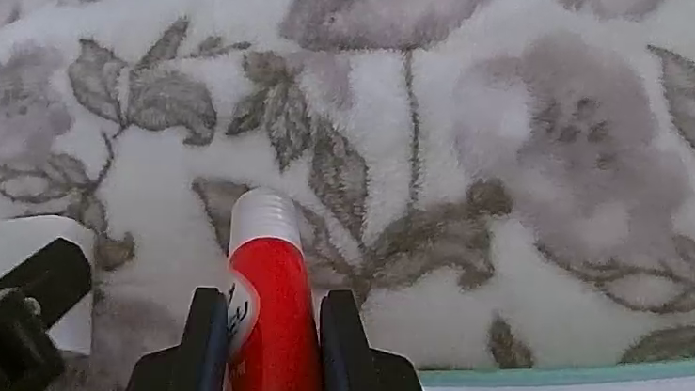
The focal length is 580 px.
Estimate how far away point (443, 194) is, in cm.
16.1
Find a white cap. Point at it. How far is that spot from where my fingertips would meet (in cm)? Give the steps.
Where the fingertips would meet: pixel (270, 312), depth ≈ 12.9 cm
White cap: pixel (263, 213), depth ≈ 15.3 cm
Forward = object depth - fingertip depth = 15.3 - 12.9 = 2.4 cm
Right of the fingertips ≈ -0.2 cm
Down from the fingertips ≈ -2.1 cm
Total distance = √(forward² + right² + down²) = √(2.4² + (-0.2)² + (-2.1)²) = 3.2 cm
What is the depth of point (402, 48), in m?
0.183
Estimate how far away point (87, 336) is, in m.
0.176
